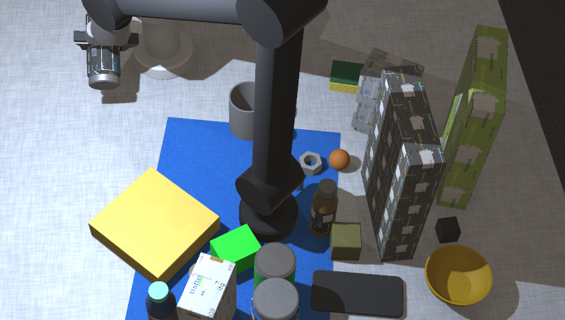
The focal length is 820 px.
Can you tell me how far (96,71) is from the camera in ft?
4.808

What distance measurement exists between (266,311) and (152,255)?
0.838 ft

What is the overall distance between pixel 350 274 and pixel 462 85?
0.382m

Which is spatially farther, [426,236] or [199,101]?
[199,101]

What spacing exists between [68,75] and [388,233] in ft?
2.401

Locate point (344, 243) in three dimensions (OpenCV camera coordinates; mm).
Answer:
(105, 142, 1392)

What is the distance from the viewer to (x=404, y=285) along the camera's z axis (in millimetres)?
1407

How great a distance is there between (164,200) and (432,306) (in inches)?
19.49

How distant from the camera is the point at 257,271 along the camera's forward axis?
1.282m

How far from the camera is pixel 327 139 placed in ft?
5.181

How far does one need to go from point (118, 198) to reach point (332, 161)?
1.291 ft

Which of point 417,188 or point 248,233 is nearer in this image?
point 417,188

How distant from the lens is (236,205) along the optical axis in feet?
4.873

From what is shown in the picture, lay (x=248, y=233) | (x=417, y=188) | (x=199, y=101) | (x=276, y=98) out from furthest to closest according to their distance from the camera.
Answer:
(x=199, y=101) > (x=248, y=233) > (x=417, y=188) > (x=276, y=98)

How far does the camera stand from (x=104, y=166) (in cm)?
152.4

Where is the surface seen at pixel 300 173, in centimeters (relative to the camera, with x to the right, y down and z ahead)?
(3.0, 2.2, 136.3)

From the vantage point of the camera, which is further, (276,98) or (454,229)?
(454,229)

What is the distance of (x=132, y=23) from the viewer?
1737 millimetres

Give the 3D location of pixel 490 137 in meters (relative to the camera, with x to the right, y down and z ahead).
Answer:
(0.334, -0.036, 1.321)

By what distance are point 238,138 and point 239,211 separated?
186 millimetres

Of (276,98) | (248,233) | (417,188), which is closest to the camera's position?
(276,98)

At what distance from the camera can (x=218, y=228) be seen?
1.447 metres

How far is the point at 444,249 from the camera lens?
140.6 centimetres
